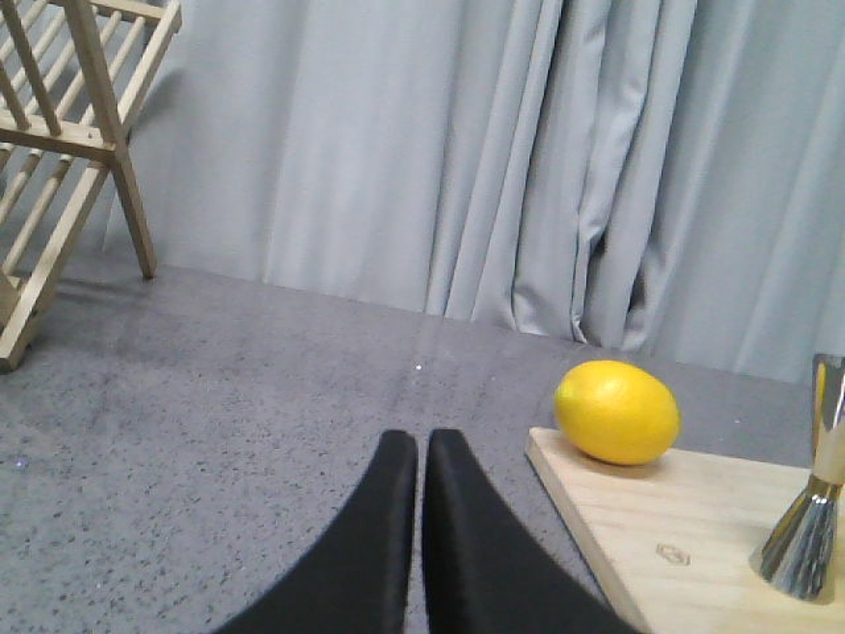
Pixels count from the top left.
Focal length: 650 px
Along the direction of approach, how far does the jigger lie ahead of the tips? In centimetres, please. Just the number.
16.1
Right or left: which way to slide the gripper toward the lemon?
right
Tell me which way, left or right, the TCP should go for the jigger.
right
